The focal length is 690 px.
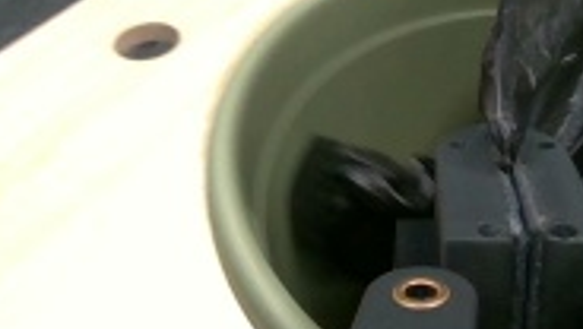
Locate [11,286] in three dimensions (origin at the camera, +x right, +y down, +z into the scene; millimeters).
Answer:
(-150, 66, 419)

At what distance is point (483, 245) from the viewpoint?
0.261 ft

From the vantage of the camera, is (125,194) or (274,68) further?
(125,194)

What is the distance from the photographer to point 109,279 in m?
0.415

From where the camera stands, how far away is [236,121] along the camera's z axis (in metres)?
0.207

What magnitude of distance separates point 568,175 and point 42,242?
39.3cm

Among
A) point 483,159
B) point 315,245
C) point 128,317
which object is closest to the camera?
point 483,159

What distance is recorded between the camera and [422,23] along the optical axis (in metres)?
0.276

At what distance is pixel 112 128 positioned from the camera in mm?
502

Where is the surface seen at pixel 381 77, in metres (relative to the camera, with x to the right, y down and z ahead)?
(0.037, -0.036, 0.279)

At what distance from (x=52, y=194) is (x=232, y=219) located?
12.28 inches

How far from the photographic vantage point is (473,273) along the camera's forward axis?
0.080m

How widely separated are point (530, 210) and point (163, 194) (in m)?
0.386

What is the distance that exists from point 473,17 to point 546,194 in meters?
0.207

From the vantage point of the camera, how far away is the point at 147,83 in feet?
1.750

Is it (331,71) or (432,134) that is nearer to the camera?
(331,71)

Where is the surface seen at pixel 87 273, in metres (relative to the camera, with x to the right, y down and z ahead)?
(-0.111, 0.061, 0.419)

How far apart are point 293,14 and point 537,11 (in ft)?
0.348

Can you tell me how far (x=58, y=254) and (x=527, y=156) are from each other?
372 mm

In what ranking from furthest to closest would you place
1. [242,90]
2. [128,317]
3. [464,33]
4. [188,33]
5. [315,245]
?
1. [188,33]
2. [128,317]
3. [464,33]
4. [315,245]
5. [242,90]

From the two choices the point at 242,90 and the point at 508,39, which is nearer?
the point at 508,39

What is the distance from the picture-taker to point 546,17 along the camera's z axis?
0.487 ft

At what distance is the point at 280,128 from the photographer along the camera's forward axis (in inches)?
9.63
